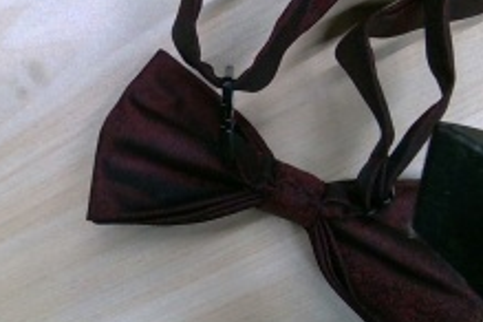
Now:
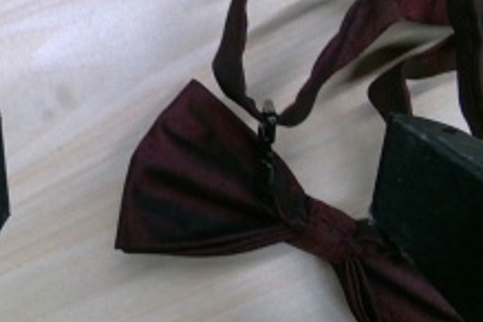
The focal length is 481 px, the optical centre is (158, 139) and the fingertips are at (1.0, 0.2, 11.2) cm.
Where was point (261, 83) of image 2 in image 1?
[230, 50]
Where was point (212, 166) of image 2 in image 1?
[180, 135]
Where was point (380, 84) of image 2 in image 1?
[344, 44]
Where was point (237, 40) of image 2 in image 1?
[192, 9]
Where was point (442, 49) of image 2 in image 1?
[409, 5]
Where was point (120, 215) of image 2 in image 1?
[91, 187]
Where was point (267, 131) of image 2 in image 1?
[225, 97]
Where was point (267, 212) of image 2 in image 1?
[232, 178]
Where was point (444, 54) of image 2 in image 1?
[413, 9]
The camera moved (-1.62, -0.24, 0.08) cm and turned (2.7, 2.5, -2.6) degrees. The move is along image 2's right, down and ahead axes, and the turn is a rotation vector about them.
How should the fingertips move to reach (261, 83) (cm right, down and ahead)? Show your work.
Match in image 1: (230, 50)
Lens distortion: small
With the camera's turn undone = (230, 50) rotated by (-2.7, -2.5, 2.6) degrees = (212, 77)
Disparity in x = 212 - 261 = -49 px
Pixels from centre = 212 - 158 = 54 px
Depth = (focal length * move right - pixels from centre * move ahead) / disparity = (481 * (-1.62) - 54 * 0.08) / (-49) = (-779.22 - 4.32) / (-49) = -783.54 / (-49) = 16.0 cm
Right of the camera = (x - centre x) * depth / focal length = (261 - 158) * 16.0 / 481 = 3.4 cm
Down from the camera = (y - centre y) * depth / focal length = (83 - 139) * 16.0 / 481 = -1.9 cm
Offset = (right, down, depth) - fingertips = (3.4, -1.9, 16.0) - (1.0, 0.2, 11.2) = (2.4, -2.1, 4.8) cm
Between the fingers? no
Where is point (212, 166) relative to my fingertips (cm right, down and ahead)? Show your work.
Match in image 1: (180, 135)
Lens distortion: small
With the camera's turn undone = (180, 135) rotated by (-2.7, -2.5, 2.6) degrees = (159, 158)
Disparity in x = 159 - 212 = -53 px
Pixels from centre = 159 - 158 = 1 px
Depth = (focal length * move right - pixels from centre * move ahead) / disparity = (481 * (-1.62) - 1 * 0.08) / (-53) = (-779.22 - 0.08) / (-53) = -779.3 / (-53) = 14.7 cm
Right of the camera = (x - centre x) * depth / focal length = (212 - 158) * 14.7 / 481 = 1.7 cm
Down from the camera = (y - centre y) * depth / focal length = (166 - 139) * 14.7 / 481 = 0.8 cm
Offset = (right, down, depth) - fingertips = (1.7, 0.8, 14.7) - (1.0, 0.2, 11.2) = (0.7, 0.6, 3.5) cm
Between the fingers? no
